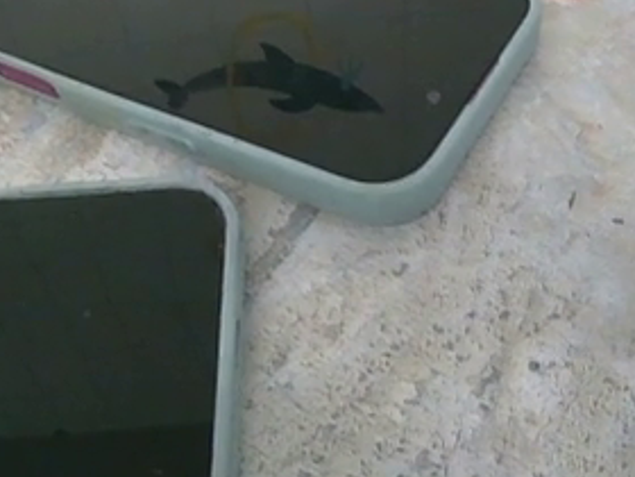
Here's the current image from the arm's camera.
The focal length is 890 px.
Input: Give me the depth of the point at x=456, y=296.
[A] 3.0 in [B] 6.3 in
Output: [B] 6.3 in
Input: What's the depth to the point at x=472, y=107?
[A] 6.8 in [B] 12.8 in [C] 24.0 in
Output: [A] 6.8 in
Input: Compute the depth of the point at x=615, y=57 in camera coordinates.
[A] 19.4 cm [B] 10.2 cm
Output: [A] 19.4 cm
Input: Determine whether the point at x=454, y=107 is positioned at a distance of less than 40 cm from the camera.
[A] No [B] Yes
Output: [B] Yes
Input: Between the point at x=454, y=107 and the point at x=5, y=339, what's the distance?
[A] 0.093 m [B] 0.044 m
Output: [A] 0.093 m
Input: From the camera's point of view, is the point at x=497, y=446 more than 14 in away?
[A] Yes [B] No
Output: [B] No
